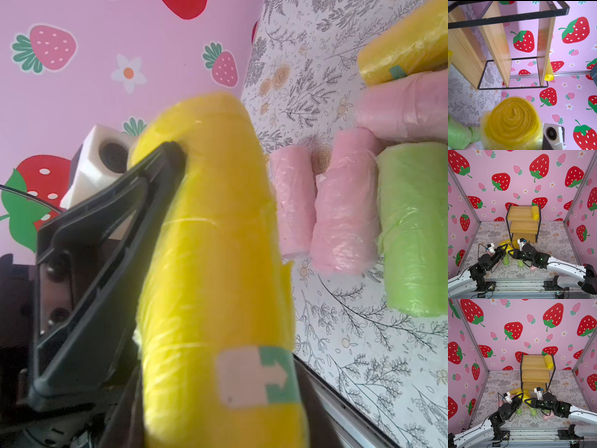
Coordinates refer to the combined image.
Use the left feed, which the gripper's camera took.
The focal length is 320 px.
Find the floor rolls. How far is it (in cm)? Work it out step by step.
Location: (411, 231)
Edges: (412, 143), (417, 316)
Apparent size = sqrt((417 - 412)^2 + (316 - 143)^2) = 173 px
Physical size: about 13.7 cm
Depth = focal length * physical size / apparent size = 320 * 13.7 / 173 = 25.3 cm
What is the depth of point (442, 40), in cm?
28.4
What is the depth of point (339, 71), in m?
0.43
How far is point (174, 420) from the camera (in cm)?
6.9
